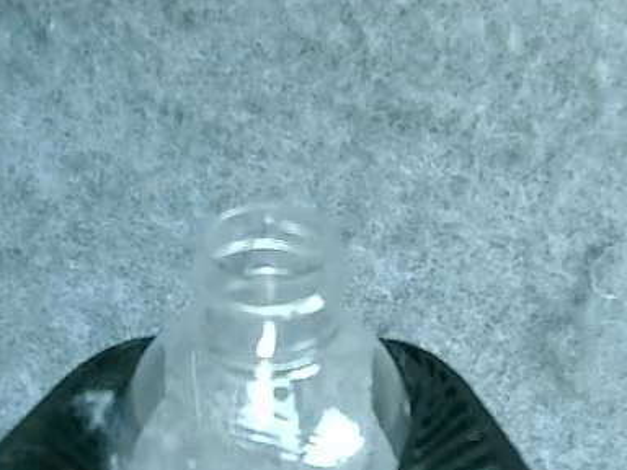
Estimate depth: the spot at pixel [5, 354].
18.7 cm.
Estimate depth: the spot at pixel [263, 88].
17.2 cm.
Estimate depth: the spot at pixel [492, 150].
18.2 cm.
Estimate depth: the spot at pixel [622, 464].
21.4 cm.
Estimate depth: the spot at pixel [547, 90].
17.9 cm.
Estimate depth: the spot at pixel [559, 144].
18.3 cm.
